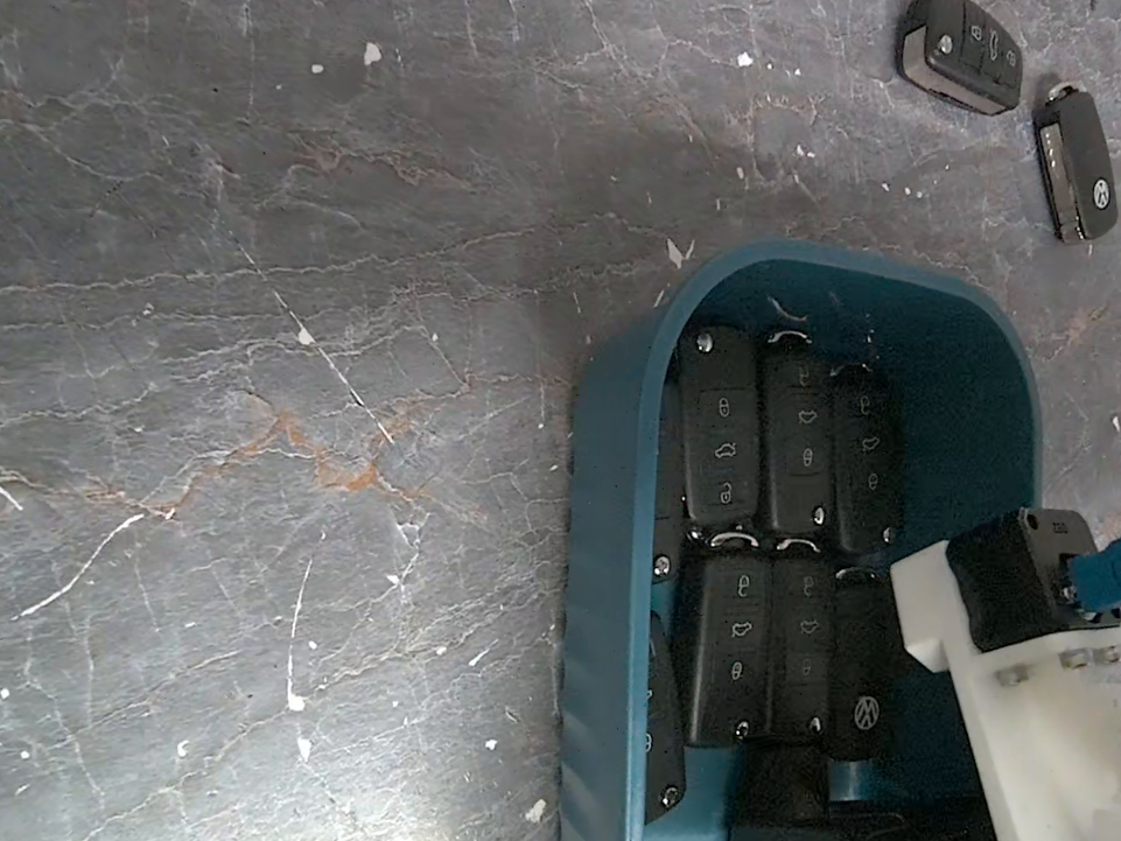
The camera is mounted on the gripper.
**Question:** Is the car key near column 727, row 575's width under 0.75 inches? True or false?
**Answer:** False.

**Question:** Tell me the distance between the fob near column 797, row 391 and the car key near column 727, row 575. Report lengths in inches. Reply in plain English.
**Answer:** roughly 2.6 inches

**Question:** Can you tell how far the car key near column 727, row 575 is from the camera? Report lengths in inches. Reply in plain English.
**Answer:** About 10.3 inches.

